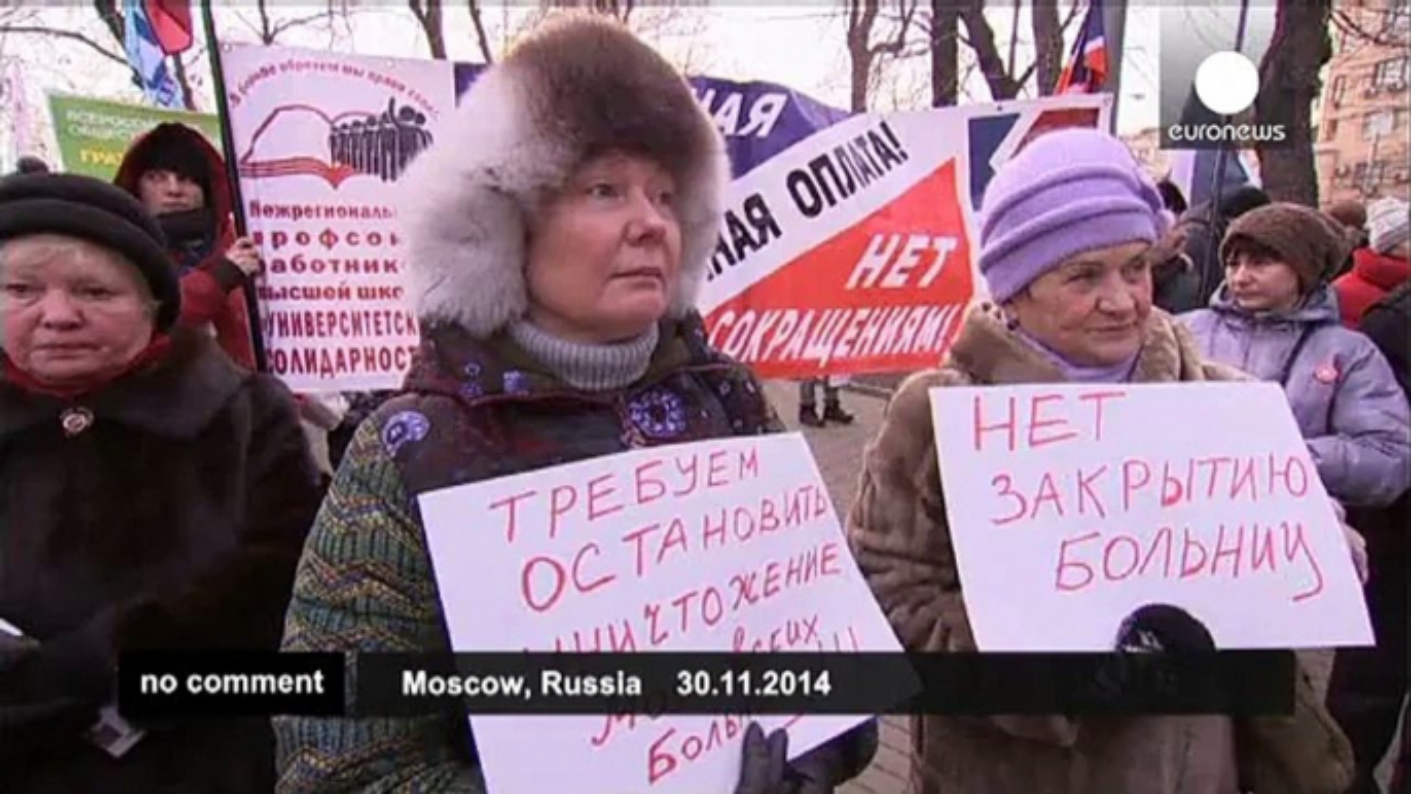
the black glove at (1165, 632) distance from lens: 1.9 m
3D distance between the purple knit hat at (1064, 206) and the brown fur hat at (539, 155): 0.7 m
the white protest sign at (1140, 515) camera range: 1.9 m
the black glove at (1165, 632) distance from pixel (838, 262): 0.8 m
